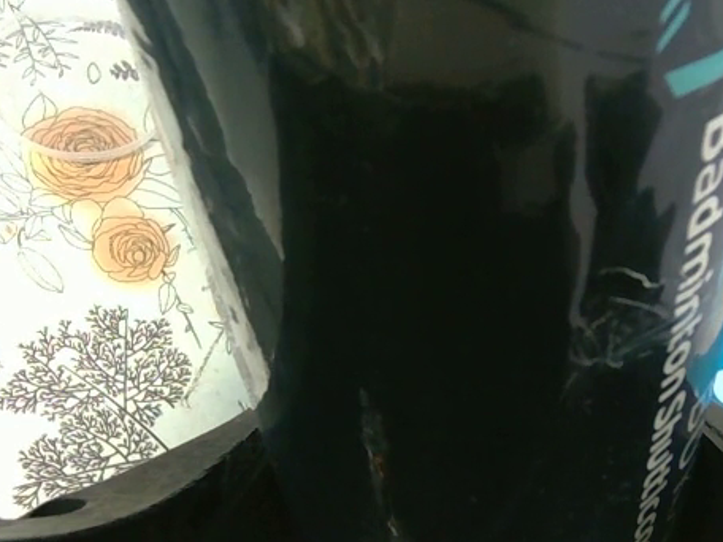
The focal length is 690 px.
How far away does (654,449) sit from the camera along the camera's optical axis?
7.2 cm

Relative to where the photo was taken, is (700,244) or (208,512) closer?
(700,244)

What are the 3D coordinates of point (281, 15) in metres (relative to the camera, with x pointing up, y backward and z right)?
(0.017, -0.048, -0.005)

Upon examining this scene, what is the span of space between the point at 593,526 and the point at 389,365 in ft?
0.11

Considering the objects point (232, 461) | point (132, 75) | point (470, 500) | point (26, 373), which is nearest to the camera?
point (470, 500)

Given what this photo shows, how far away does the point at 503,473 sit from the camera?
68 mm

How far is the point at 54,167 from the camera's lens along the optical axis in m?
0.28

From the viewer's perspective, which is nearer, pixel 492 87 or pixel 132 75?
pixel 492 87

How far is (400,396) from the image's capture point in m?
0.07

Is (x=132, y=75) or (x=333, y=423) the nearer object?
(x=333, y=423)

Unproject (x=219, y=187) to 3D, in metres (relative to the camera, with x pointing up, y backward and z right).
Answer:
(0.007, -0.061, -0.012)

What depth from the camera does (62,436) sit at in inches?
9.90

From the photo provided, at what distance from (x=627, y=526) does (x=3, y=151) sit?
26.7 centimetres

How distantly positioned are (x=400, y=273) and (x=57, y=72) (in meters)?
0.28

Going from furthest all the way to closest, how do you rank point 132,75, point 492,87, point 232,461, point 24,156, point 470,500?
point 132,75, point 24,156, point 232,461, point 470,500, point 492,87

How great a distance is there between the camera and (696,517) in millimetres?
94

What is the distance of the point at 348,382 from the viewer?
67 millimetres

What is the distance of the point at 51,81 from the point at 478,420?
275mm

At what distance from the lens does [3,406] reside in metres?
0.25

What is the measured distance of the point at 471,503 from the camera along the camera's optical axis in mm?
71

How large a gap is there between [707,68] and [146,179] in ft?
0.87

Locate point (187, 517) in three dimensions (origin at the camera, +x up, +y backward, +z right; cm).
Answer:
(-2.7, -8.0, -1.9)
